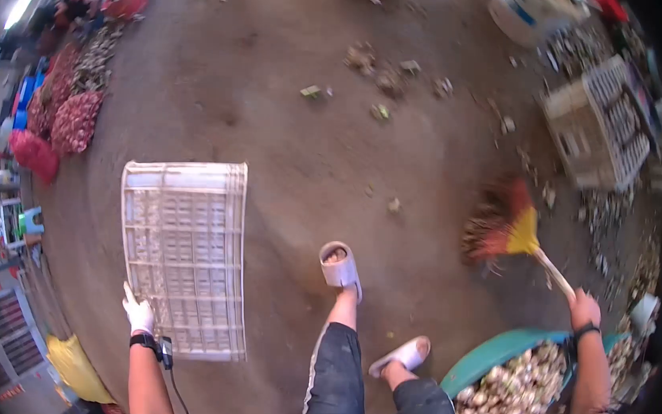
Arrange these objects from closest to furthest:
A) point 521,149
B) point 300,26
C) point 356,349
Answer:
point 356,349, point 521,149, point 300,26

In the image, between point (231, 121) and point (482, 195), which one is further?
point (231, 121)

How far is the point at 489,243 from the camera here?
0.668 meters

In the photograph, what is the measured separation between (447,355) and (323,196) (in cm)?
80.6

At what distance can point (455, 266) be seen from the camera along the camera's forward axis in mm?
740

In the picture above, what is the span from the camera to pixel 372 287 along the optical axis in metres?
0.771

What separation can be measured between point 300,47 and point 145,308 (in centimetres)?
91.1

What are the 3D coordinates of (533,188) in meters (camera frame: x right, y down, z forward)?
(0.727, -0.074, 0.651)

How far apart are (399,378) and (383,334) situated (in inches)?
7.60

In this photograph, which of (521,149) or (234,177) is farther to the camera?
(521,149)

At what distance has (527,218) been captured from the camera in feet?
1.836

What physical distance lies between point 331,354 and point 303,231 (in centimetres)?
40.7

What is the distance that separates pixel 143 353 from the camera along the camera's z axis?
0.921 ft

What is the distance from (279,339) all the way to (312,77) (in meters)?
0.982

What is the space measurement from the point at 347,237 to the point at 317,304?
0.878ft

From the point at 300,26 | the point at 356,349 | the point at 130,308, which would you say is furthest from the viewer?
the point at 300,26

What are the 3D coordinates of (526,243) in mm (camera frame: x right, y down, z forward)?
(567, 99, 533)

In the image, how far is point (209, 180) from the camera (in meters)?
0.456

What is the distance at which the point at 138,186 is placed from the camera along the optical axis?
0.384m

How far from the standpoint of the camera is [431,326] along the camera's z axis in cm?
77.4

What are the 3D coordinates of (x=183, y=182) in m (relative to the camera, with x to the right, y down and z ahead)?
(-0.301, -0.054, 0.434)

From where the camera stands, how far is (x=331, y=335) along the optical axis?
1.759 ft
